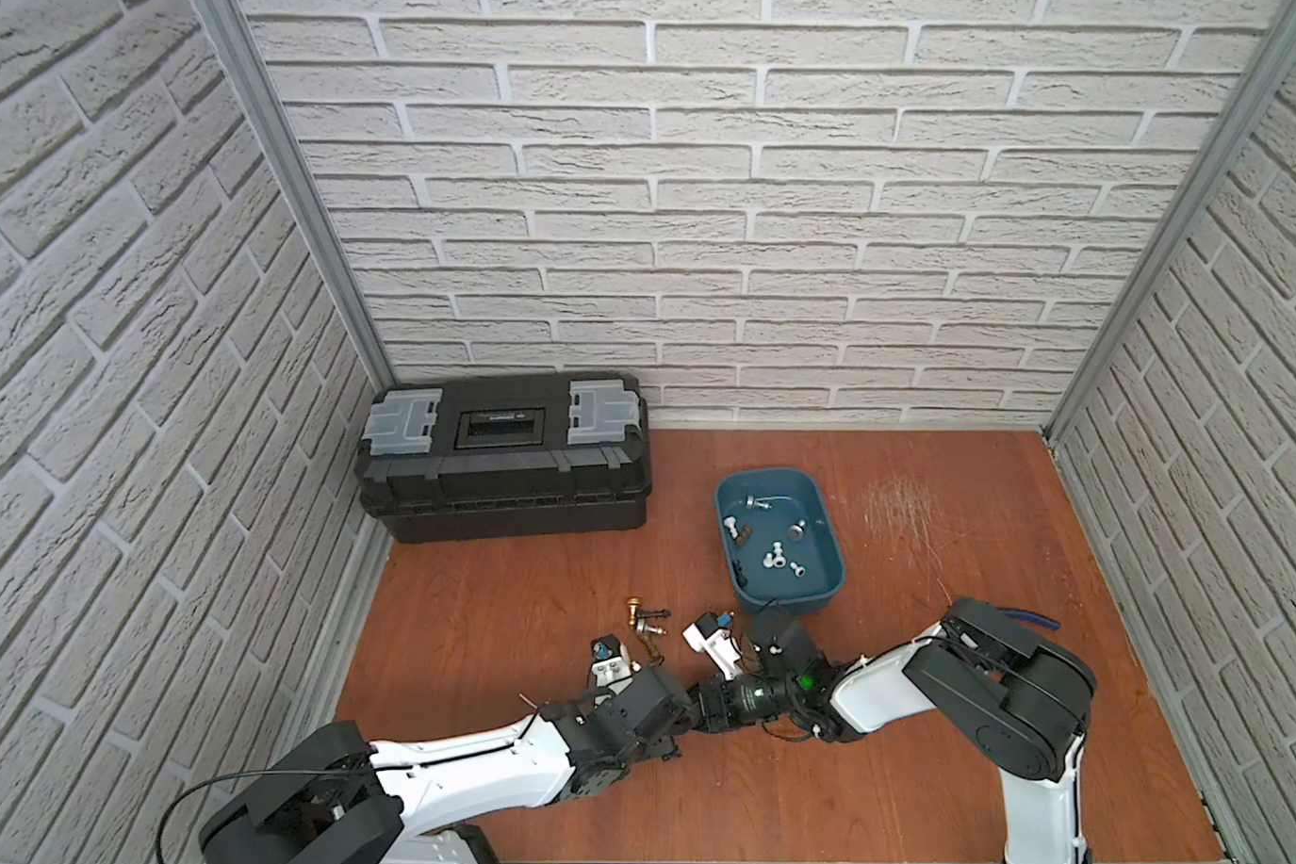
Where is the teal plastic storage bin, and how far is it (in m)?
(785, 550), 1.057 m
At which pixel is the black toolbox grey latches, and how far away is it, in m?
(455, 456), 0.948 m
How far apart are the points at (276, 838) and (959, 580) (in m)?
0.90
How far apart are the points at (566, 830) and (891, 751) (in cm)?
41.3
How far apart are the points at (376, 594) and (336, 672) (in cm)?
12.2
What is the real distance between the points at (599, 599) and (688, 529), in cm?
18.5
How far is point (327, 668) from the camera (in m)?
0.99
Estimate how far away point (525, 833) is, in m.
0.81
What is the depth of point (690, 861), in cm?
79.0
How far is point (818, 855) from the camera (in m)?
0.80
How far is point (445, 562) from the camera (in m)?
1.04
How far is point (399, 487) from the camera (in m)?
0.95
